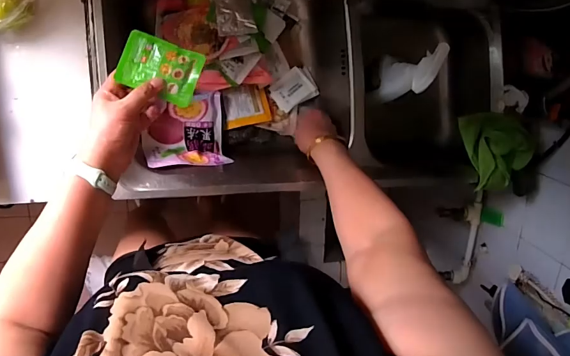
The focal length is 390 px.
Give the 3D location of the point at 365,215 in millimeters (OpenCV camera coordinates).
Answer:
(96, 42, 452)

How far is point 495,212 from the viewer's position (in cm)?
92.4

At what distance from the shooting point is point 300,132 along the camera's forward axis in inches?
25.85

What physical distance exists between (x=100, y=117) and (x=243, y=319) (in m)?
0.29

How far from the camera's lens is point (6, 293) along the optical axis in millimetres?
300

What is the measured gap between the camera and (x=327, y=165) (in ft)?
1.88

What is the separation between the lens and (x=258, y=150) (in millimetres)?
773

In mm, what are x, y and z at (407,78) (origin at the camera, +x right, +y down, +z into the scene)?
(202, -154, 593)

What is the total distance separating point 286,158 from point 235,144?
109 millimetres

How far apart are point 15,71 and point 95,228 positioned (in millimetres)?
332

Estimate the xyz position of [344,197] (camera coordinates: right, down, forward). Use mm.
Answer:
(77, 24, 501)

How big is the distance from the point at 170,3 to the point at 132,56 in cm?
29.4

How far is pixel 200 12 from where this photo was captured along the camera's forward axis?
663 millimetres

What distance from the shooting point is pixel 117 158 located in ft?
1.36

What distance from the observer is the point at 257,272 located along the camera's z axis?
1.151ft

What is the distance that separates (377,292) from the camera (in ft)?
1.13
